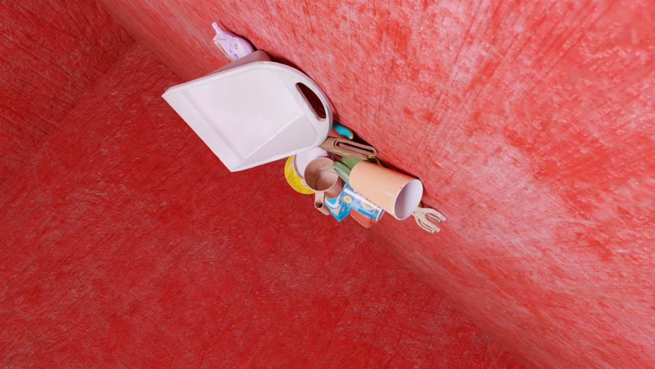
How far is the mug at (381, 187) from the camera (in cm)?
85.5
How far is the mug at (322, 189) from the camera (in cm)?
114.3
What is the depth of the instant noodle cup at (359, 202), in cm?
118.8
